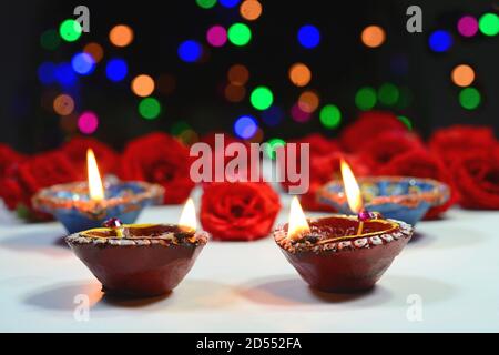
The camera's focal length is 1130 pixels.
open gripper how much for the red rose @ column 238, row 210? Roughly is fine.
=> 5 centimeters
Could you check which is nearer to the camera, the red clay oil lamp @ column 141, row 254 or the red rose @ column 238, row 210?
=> the red clay oil lamp
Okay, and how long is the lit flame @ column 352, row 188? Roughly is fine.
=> 3 centimeters
